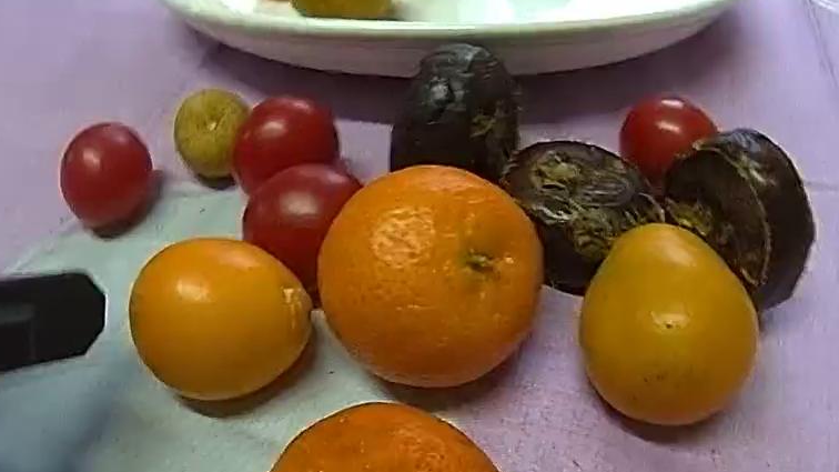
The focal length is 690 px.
Estimate the mandarin seen at (x=430, y=267)'s real width, not how big it looks in the image. -> About 0.044 metres
camera to the mandarin seen at (x=430, y=267) distance pls -> About 0.125 metres
